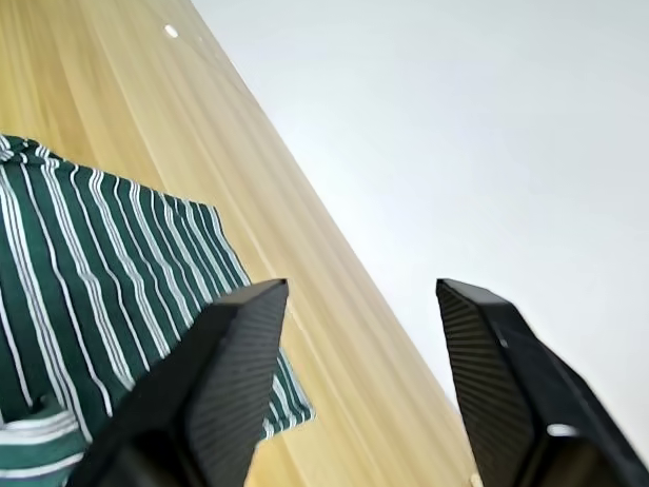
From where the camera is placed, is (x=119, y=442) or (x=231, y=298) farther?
(x=231, y=298)

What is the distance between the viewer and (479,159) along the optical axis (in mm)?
627

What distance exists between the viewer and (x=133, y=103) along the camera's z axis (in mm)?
401

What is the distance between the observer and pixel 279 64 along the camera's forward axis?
2.518ft

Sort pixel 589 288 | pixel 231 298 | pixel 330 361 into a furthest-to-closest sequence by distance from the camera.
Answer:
pixel 589 288, pixel 330 361, pixel 231 298

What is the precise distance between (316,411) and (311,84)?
2.211 ft

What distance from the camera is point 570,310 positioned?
58.2cm

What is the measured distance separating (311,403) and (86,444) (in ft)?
0.750

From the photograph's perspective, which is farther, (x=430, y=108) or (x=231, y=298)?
(x=430, y=108)

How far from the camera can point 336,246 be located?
71.4 centimetres

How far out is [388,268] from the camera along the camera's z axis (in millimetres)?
701

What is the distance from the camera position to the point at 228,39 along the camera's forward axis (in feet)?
2.637

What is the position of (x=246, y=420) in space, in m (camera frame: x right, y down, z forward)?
(-0.018, 0.041, 0.072)

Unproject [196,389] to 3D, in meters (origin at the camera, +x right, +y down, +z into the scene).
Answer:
(-0.023, 0.026, 0.055)

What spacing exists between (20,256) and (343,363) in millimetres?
364

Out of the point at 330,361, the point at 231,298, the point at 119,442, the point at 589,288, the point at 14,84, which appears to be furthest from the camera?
the point at 589,288

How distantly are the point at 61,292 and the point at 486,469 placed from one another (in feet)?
0.811

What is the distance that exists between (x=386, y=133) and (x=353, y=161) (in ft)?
0.294

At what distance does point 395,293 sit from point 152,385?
668 millimetres

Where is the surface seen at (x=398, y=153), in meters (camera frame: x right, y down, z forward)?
(0.158, -0.190, 0.688)

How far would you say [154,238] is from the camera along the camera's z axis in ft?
0.983

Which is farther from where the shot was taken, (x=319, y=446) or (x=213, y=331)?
(x=319, y=446)

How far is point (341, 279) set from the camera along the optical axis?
0.628 m
